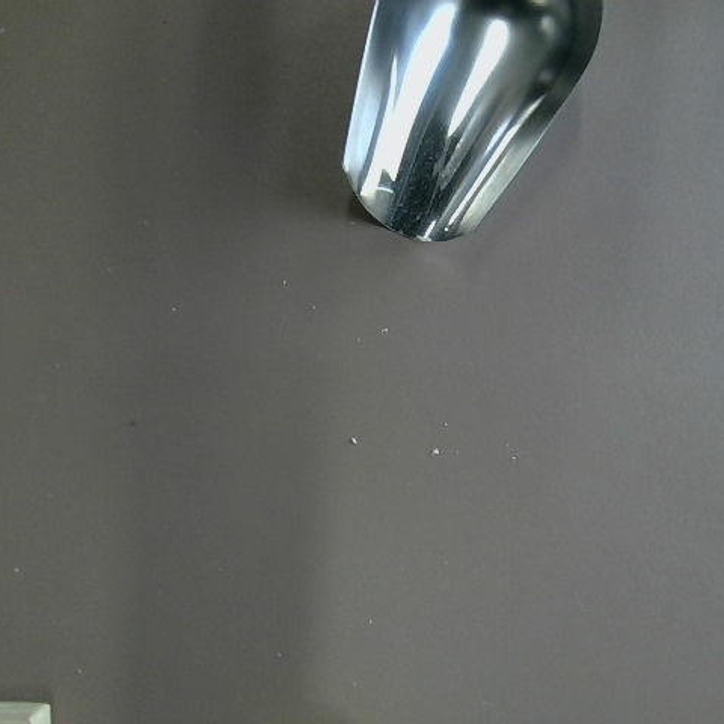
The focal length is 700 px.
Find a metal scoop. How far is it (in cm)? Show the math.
Location: (460, 104)
Edge pixels: (357, 89), (547, 128)
Size in pixels = sqrt((547 - 357)^2 + (128 - 89)^2) = 194 px
True size: about 8.6 cm
Distance = focal length * true size / size in pixels = 700 * 8.6 / 194 = 31.0 cm
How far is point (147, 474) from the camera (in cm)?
33.4
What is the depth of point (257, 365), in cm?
33.5
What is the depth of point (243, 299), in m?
0.335
